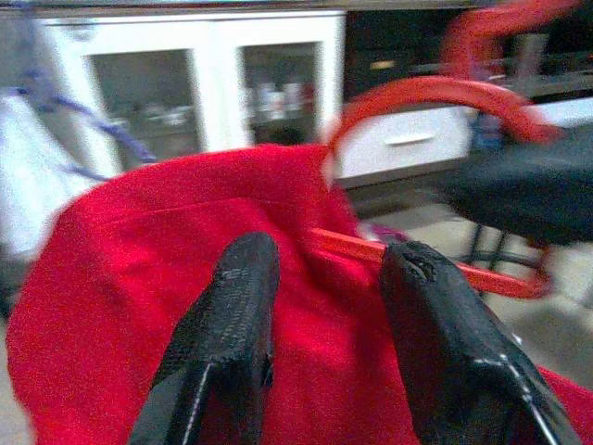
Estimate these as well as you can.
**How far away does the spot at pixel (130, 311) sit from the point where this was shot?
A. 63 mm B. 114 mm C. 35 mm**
B

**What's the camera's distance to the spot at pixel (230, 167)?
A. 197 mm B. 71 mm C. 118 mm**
C

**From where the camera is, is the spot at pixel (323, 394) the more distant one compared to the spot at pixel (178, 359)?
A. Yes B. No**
A

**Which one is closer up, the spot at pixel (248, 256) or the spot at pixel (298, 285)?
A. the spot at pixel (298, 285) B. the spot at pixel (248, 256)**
B

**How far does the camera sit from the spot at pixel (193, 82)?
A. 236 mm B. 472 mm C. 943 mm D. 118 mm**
C

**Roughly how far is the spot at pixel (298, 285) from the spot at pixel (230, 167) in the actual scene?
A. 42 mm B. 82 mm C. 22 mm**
A

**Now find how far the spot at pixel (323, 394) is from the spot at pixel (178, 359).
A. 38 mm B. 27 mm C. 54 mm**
C

